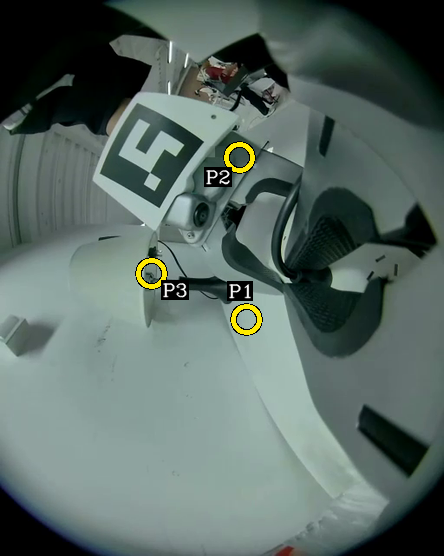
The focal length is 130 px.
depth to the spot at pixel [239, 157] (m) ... 0.08
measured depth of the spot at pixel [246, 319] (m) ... 0.26
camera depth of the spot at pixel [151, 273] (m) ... 0.29
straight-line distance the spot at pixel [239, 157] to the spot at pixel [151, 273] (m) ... 0.28
